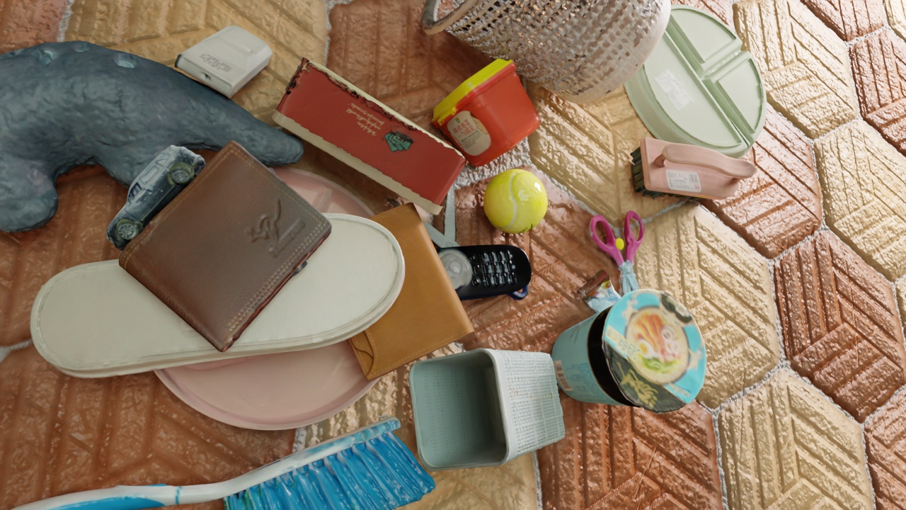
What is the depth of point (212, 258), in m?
0.456
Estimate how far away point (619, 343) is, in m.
0.567
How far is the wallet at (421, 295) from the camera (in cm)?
56.5
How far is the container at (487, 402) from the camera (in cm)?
56.1
